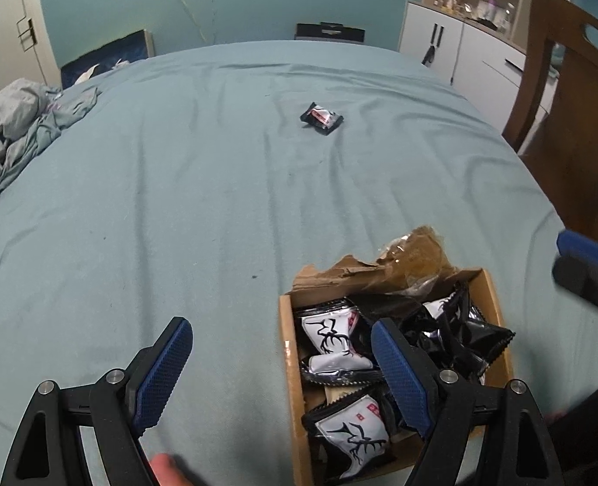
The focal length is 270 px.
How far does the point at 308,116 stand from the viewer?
38.5 cm

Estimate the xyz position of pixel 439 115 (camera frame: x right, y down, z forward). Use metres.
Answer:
(0.308, -0.275, 0.483)

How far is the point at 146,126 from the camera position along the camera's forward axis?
0.39m

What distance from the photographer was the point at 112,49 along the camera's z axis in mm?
1030

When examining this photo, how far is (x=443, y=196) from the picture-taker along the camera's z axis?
341 mm

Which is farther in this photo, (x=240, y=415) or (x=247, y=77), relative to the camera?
(x=247, y=77)

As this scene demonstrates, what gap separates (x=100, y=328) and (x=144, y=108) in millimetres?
446

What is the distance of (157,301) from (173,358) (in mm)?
168

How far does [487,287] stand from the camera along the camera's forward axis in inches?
7.26

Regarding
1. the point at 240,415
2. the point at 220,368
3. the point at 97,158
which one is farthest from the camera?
the point at 97,158

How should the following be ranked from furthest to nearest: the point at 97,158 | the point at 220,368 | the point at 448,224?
the point at 97,158 > the point at 448,224 > the point at 220,368

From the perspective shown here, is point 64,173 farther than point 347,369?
Yes

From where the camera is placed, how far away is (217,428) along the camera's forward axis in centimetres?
17.5

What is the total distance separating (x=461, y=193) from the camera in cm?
34.7

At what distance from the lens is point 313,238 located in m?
0.28

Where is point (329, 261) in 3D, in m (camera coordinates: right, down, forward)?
(0.030, 0.019, 0.272)

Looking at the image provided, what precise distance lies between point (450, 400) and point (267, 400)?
171mm

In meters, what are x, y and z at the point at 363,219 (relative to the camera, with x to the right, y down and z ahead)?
(0.074, -0.027, 0.305)

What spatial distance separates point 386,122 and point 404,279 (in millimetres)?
360

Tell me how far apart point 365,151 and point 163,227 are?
29.6 cm

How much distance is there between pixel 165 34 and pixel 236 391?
6.169ft

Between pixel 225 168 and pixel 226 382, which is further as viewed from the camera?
pixel 225 168

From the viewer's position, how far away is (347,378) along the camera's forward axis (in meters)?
0.16
